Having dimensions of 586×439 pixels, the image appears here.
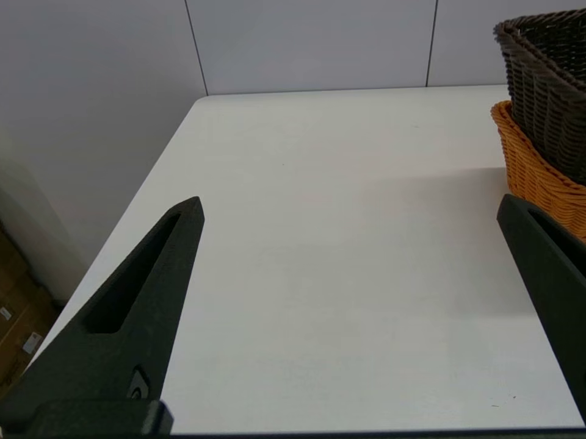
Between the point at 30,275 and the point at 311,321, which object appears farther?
the point at 30,275

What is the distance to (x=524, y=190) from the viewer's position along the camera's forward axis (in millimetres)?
390

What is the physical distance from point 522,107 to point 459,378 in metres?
0.258

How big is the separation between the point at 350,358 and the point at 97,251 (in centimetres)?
81.7

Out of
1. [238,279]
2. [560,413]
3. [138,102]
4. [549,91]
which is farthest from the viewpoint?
[138,102]

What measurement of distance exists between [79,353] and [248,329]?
0.270 m

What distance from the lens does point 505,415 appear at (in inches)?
10.12

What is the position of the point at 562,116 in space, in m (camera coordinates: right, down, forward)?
(0.215, -0.083, 0.296)

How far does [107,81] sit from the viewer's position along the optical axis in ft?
2.274

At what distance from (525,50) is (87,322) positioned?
395 mm

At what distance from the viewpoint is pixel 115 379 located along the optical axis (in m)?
0.069

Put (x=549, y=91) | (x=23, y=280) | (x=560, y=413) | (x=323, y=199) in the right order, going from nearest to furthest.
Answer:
(x=560, y=413)
(x=549, y=91)
(x=323, y=199)
(x=23, y=280)

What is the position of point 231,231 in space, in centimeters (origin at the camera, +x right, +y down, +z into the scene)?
(-6.4, 1.4, 42.9)

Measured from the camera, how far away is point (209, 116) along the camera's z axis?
65.1cm

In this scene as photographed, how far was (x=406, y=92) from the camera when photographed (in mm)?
681

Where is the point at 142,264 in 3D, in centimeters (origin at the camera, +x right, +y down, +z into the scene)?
(-3.5, 1.1, 9.5)

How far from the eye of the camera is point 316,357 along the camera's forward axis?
0.307 meters

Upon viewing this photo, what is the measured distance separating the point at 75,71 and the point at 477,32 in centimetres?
66.7

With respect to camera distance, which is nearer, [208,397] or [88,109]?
[208,397]

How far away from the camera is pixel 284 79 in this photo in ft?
2.261

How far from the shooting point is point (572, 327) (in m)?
0.083

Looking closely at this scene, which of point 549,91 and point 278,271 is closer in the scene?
point 549,91

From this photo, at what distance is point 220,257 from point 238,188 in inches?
4.64
